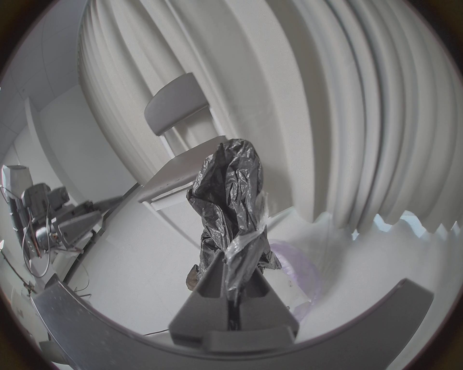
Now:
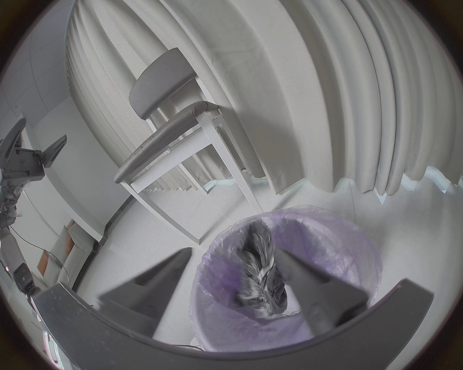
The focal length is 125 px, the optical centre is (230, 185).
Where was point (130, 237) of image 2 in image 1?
[131, 233]
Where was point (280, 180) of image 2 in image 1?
[272, 207]
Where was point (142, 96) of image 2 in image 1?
[158, 115]
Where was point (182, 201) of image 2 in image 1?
[185, 208]
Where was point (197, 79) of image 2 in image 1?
[210, 109]
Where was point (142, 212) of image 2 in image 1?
[143, 211]
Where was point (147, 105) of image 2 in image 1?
[163, 123]
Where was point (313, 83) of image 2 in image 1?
[308, 150]
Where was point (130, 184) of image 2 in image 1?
[150, 203]
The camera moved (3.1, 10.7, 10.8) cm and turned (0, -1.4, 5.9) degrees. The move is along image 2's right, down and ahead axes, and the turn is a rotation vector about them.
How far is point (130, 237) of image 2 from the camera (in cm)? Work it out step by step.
Same point in image 1: (131, 233)
Lens distortion: too large to triangulate
Depth by eye ~ 101.0 cm
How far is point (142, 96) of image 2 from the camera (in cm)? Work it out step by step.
Same point in image 1: (158, 115)
Lens distortion: too large to triangulate
Depth by eye ~ 45.3 cm
